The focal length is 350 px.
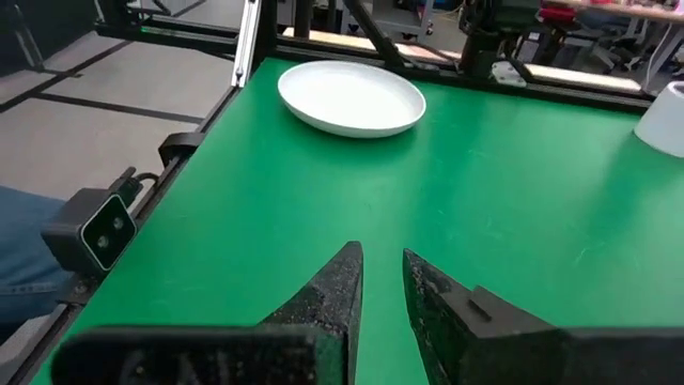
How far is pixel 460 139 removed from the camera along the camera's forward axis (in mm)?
438

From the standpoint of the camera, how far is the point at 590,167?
427 mm

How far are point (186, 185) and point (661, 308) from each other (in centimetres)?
41.3

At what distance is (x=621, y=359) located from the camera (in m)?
0.036

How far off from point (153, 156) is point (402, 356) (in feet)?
5.382

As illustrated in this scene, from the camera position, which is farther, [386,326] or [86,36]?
[86,36]

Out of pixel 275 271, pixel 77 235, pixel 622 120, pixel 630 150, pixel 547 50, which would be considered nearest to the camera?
pixel 77 235

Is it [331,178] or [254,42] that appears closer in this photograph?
[331,178]

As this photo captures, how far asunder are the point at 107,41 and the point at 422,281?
121.94 inches

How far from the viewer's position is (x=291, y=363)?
0.037m

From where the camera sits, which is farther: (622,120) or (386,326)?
(622,120)

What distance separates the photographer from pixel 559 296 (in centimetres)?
27.6

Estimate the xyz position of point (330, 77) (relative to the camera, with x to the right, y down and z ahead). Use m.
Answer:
(-0.019, -0.163, 0.492)

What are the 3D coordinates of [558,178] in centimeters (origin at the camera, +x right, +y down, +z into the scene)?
(24.8, -1.7, 40.0)

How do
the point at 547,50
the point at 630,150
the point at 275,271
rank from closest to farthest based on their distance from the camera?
the point at 275,271 → the point at 630,150 → the point at 547,50

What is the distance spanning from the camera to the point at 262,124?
40.6cm

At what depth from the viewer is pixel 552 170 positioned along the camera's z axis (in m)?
0.412

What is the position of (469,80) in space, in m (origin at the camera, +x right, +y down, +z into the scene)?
(0.199, -0.178, 0.550)

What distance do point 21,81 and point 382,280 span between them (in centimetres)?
255.4

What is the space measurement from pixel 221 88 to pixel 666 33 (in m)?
3.341

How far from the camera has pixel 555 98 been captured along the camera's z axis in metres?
0.558

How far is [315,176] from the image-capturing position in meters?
0.347

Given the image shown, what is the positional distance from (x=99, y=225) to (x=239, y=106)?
24.0cm
